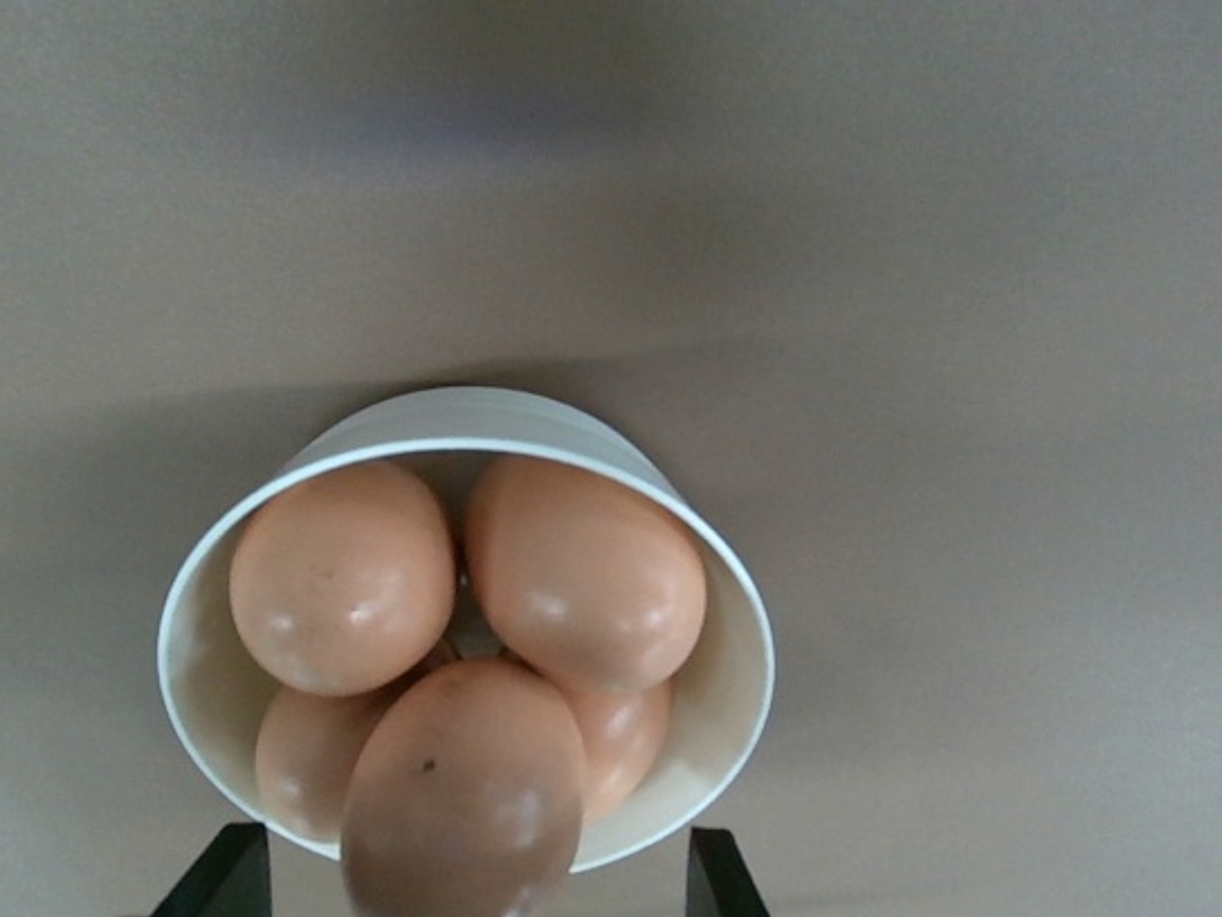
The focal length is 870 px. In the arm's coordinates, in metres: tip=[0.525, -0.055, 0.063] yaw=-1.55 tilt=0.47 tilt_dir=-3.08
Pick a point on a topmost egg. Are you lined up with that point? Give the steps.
Topmost egg: pixel (461, 812)
Where the gripper would land: (485, 859)
Error right in the picture ≈ -0.002 m
Error up in the picture ≈ 0.025 m
Picture right, in the arm's axes = (cos(yaw), sin(yaw)) = (cos(-1.55), sin(-1.55)) = (0.021, -1.000)
Picture up, in the arm's axes = (-sin(yaw), cos(yaw)) = (1.000, 0.021)
Move = error right × picture right + error up × picture up = -0.002 × (0.021, -1.000) + 0.025 × (1.000, 0.021) = (0.025, 0.003) m
Goal = tip + move = (0.525, -0.055) + (0.025, 0.003) = (0.550, -0.052) m
Length of the move = √(0.025² + 0.003²) = 0.025 m
Lined up (within 0.02 m)? 0.025 ≥ 0.02, so no
